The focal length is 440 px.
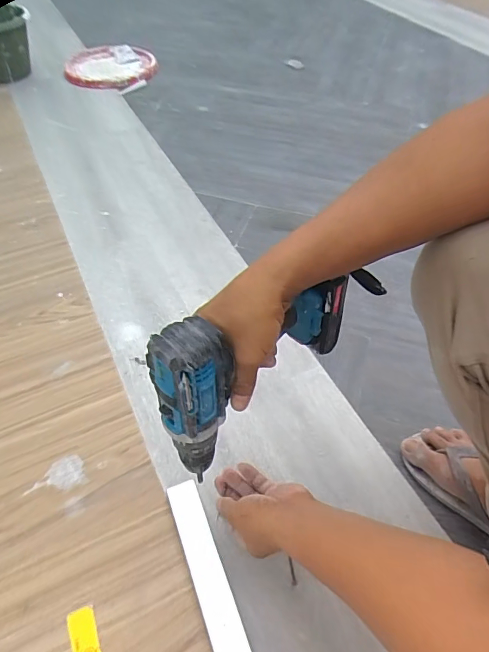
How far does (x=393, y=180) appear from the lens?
12.69 inches

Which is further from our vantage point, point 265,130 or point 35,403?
point 265,130

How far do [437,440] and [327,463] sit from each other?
158mm

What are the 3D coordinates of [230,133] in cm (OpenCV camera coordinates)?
(-4.0, -52.7, 119.7)

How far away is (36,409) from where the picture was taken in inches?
26.16

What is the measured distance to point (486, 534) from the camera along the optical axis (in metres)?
0.55

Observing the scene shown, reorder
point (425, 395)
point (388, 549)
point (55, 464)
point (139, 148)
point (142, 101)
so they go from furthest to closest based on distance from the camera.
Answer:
point (142, 101), point (139, 148), point (425, 395), point (55, 464), point (388, 549)

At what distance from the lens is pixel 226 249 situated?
89.9 centimetres

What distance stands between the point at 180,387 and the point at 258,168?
86.7 centimetres

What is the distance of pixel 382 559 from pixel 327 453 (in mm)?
298

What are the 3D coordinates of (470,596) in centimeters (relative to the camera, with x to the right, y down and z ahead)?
(14.3, 17.1, 27.6)

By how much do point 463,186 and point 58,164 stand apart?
39.29 inches

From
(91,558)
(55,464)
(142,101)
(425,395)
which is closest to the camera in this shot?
(91,558)

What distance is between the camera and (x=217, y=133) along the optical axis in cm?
118.9

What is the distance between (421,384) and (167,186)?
2.310 ft

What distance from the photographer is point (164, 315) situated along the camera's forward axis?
2.530ft

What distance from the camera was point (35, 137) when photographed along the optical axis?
3.780 feet

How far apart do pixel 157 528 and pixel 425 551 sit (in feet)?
1.16

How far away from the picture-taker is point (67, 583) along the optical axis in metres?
0.52

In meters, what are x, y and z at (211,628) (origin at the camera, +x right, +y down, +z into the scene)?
(-0.036, 0.330, 0.475)

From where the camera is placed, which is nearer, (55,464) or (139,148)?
(55,464)

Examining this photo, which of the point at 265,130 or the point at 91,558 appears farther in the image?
the point at 265,130

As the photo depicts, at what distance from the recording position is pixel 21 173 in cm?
106.7
